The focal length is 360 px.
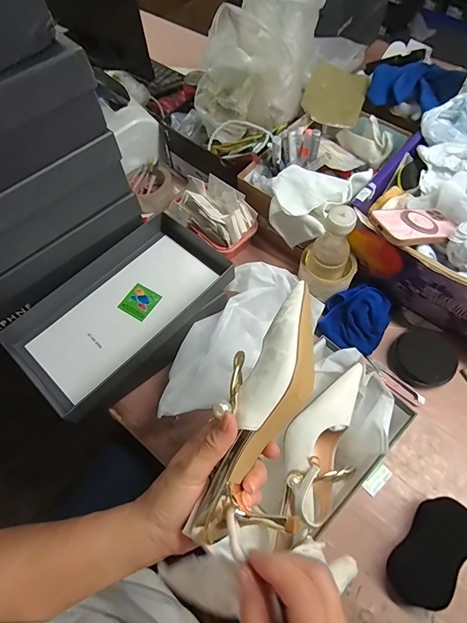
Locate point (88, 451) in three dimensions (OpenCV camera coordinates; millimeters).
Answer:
(-532, 513, 1331)

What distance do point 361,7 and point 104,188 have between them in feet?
2.955

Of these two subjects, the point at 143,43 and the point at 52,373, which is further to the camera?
the point at 143,43

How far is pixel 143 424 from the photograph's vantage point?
552mm

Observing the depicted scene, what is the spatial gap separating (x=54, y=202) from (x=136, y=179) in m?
0.341

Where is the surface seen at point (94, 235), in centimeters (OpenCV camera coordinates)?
(-20.4, -11.1, 53.1)

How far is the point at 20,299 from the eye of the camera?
1.677ft

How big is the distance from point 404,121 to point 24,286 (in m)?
0.735

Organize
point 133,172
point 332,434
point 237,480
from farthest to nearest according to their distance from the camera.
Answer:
point 133,172 > point 332,434 > point 237,480

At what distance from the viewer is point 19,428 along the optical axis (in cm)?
129.9

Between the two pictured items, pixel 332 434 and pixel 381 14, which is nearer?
pixel 332 434

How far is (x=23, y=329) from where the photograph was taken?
0.510m

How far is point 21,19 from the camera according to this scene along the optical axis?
0.324m

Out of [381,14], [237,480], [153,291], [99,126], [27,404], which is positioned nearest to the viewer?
[237,480]

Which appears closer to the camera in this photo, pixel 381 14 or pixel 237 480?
pixel 237 480

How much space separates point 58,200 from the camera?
17.93 inches

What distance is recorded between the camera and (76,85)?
0.387 meters

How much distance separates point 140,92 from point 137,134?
22.7cm

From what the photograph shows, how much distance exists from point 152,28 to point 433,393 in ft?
3.460

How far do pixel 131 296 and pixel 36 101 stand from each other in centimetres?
27.0

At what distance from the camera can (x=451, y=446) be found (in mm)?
525

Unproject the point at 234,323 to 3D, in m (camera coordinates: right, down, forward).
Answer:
(0.002, 0.019, 0.539)

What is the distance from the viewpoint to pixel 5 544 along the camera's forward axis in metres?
0.306
